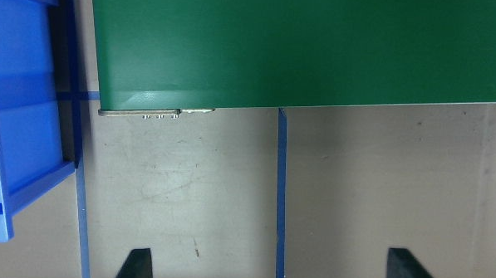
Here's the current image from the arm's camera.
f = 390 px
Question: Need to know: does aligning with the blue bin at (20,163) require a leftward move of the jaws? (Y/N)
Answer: Y

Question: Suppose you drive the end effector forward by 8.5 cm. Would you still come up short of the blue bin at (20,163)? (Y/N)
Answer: Y

